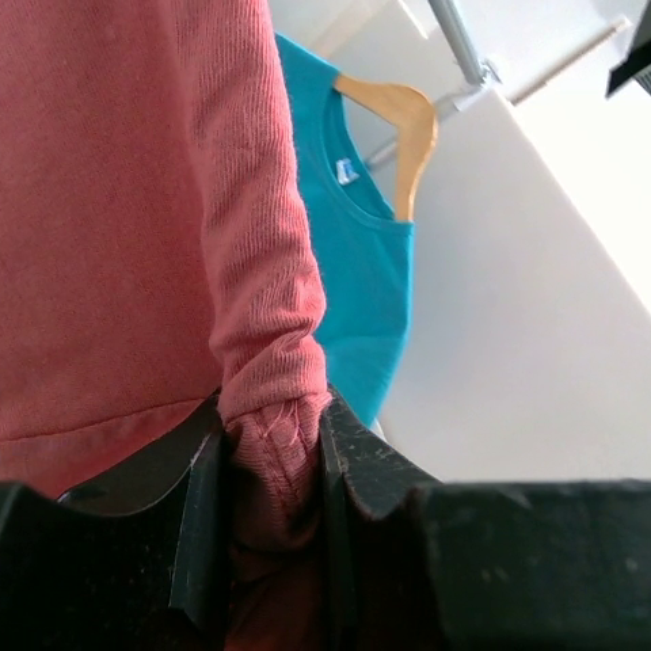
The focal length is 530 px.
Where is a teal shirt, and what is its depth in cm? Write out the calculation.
Pixel: (362, 247)
Endpoints: (336, 69), (381, 403)
Size in pixels = √((381 - 336)² + (403 - 69)²) = 337 px
Real size ≈ 38.9 cm
Distance = focal length × real size / size in pixels = 530 × 38.9 / 337 = 61.2 cm
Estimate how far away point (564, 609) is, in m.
0.029
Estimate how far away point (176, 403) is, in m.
0.167
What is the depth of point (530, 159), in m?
0.676
